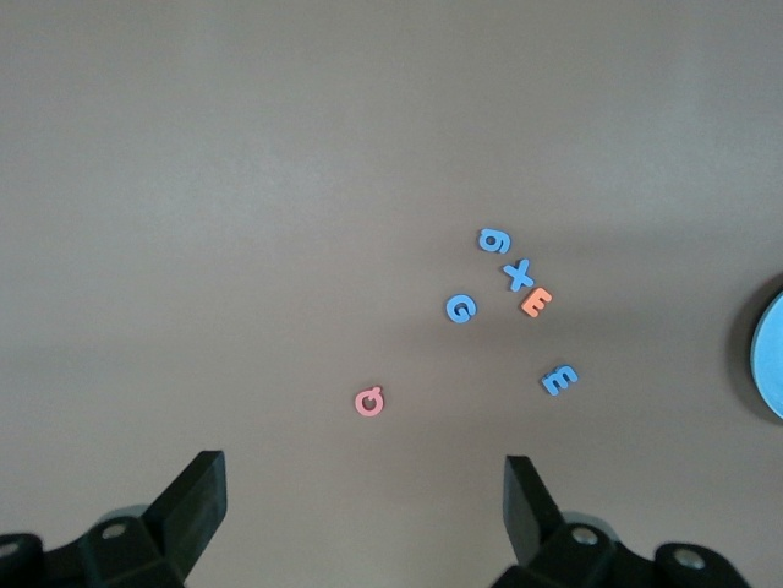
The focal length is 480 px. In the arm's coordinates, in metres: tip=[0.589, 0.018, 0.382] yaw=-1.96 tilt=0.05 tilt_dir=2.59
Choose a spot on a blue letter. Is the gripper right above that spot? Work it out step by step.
Blue letter: at (460, 306)
Spot straight below the gripper: (389, 306)
Offset right in the image ≈ 0.082 m
Offset up in the image ≈ -0.001 m
Image right, in the arm's axes = (cos(yaw), sin(yaw)) = (cos(-1.96), sin(-1.96)) = (-0.379, -0.925)
Image up, in the arm's axes = (-sin(yaw), cos(yaw)) = (0.925, -0.379)
Move = offset right * image right + offset up * image up = 0.082 * (-0.379, -0.925) + (-0.001) * (0.925, -0.379) = (-0.032, -0.075) m
Goal = tip + move = (0.589, 0.018) + (-0.032, -0.075) = (0.557, -0.057) m
Length of the move = sqrt((-0.032)^2 + (-0.075)^2) = 0.082 m
Lined up (within 0.02 m)? 0.082 >= 0.02, so no
